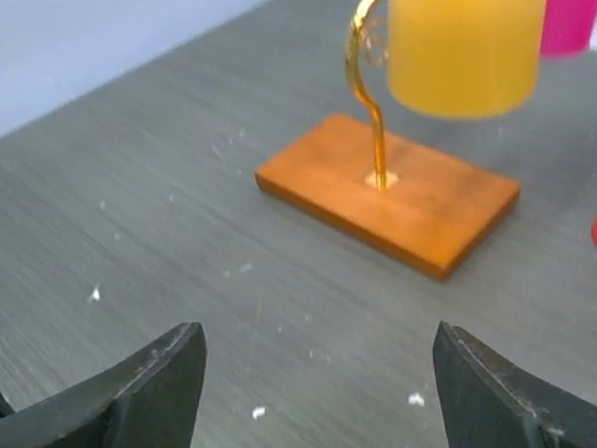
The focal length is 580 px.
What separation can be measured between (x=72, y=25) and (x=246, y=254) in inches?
18.17

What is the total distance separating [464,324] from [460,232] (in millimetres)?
80

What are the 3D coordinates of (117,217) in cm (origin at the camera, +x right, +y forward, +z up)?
(-17.2, 56.0, 0.5)

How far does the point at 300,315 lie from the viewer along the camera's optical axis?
17.34 inches

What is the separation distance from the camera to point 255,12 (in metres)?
0.878

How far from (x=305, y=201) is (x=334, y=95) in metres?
0.205

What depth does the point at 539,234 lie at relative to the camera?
470 millimetres

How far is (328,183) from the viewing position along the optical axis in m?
0.524

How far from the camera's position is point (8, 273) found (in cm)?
52.2

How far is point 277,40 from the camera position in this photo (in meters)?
0.801

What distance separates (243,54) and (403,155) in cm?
33.4

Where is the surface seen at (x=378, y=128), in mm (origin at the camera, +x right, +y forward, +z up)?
(66, 481, 79)

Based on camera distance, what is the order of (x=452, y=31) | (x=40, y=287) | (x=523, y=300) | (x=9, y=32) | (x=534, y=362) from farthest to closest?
1. (x=9, y=32)
2. (x=40, y=287)
3. (x=523, y=300)
4. (x=534, y=362)
5. (x=452, y=31)

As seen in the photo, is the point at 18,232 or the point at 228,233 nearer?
the point at 228,233

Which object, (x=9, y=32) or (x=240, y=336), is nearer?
(x=240, y=336)

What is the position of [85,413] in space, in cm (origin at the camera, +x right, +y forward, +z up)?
(-3.3, 8.7, -2.9)

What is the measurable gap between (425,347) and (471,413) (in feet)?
0.992

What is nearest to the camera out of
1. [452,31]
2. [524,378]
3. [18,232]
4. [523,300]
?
[524,378]

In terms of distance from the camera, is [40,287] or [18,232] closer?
[40,287]

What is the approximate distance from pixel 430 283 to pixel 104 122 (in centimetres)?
44.7

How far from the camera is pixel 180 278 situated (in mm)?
488

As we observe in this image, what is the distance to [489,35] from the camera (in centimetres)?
27.4

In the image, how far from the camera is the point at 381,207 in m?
0.491
